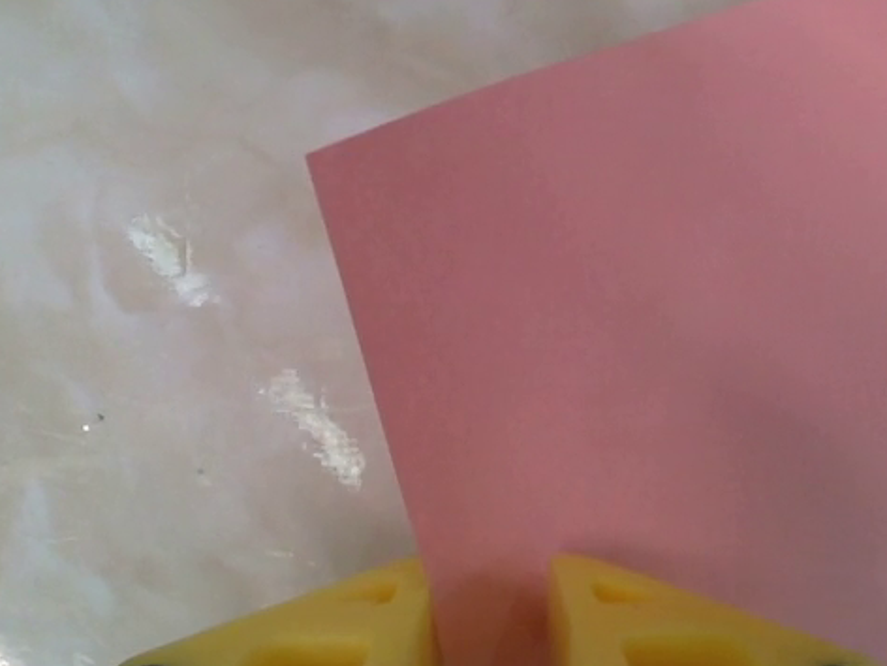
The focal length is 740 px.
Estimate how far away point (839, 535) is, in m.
0.104
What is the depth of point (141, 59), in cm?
11.7
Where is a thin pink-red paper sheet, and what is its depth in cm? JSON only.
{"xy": [722, 298], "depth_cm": 11.2}
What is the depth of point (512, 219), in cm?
11.1
